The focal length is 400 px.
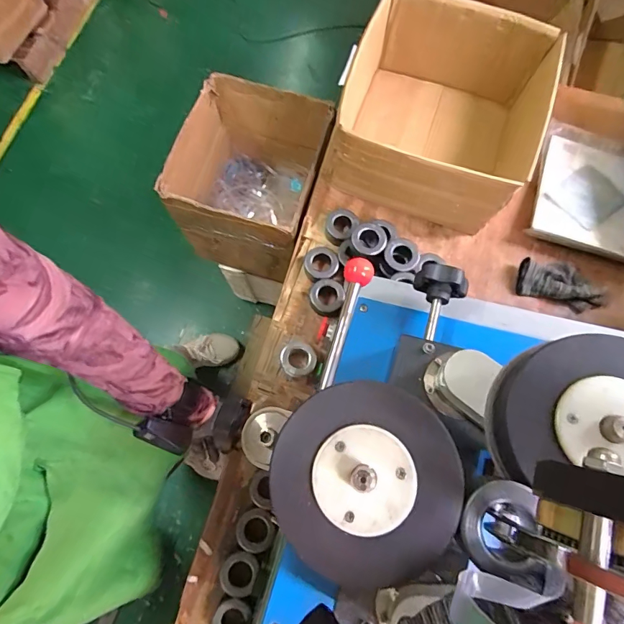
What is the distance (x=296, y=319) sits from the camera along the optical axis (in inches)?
29.22

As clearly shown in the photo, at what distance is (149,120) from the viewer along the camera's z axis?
1611 millimetres

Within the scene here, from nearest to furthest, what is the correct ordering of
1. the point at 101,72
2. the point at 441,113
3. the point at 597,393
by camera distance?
the point at 597,393
the point at 441,113
the point at 101,72

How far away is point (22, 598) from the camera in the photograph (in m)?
0.403

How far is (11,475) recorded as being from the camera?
334 mm

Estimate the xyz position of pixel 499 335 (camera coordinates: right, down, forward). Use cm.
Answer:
(23.7, 3.0, 51.2)

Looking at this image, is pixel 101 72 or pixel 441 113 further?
pixel 101 72

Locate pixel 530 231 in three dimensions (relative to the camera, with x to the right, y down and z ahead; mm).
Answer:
(406, -150, 751)

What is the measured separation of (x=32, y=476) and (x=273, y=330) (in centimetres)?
41.6

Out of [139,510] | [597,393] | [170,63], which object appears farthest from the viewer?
[170,63]

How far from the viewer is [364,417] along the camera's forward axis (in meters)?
0.294

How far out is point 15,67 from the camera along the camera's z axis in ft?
5.116

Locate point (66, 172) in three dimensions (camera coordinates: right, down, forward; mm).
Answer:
(-904, -512, 1488)

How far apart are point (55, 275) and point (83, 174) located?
1.375 metres

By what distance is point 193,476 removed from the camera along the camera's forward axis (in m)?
1.273

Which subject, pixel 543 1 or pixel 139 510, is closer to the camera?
pixel 139 510

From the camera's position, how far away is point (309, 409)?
30.2 centimetres

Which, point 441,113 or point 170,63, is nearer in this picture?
point 441,113

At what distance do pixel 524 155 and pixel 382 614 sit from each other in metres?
0.918

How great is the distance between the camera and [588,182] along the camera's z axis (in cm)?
79.7

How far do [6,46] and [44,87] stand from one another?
158 millimetres

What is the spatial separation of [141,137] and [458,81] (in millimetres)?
1221

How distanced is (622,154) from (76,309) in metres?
1.002
